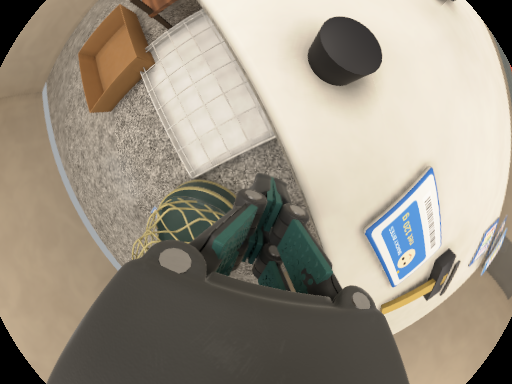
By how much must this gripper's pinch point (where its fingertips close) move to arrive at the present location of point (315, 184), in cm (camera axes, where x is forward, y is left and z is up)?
(5.9, -6.4, 2.4)

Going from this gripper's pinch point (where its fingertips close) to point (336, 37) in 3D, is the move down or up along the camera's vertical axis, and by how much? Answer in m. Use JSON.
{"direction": "up", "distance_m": 0.137}

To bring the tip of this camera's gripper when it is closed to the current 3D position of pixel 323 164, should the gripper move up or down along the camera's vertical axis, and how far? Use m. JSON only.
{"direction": "up", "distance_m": 0.046}

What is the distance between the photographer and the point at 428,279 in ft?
0.830

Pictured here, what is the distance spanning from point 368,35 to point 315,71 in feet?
0.226

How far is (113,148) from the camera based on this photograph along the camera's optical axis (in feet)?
3.023

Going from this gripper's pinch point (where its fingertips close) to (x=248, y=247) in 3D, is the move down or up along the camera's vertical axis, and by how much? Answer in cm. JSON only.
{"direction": "down", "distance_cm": 1.9}

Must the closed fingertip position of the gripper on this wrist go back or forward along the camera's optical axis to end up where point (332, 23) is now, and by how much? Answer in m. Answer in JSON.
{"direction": "back", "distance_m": 0.048}

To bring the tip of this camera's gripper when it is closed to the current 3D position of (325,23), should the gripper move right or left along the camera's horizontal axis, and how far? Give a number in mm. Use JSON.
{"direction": "right", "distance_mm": 53}

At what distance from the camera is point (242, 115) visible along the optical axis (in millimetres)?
809

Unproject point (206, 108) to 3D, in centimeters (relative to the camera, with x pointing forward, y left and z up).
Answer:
(74.0, 24.0, 40.4)

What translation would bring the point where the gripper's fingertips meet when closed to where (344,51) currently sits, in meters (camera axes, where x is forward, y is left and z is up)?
(-0.039, -0.066, 0.125)

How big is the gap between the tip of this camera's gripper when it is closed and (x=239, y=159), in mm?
808

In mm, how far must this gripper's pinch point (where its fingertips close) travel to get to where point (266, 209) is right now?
36

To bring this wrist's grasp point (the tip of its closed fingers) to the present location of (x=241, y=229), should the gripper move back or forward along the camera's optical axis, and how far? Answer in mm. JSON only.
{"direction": "back", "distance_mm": 64}

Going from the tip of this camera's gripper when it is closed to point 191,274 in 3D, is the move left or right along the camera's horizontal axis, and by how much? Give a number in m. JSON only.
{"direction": "left", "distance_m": 0.018}

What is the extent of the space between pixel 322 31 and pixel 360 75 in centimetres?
4.8

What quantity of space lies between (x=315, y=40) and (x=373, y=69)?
0.056m

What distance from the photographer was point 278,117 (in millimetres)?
164

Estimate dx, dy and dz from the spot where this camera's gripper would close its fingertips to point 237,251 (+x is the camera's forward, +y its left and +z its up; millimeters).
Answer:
(-38, 14, -17)
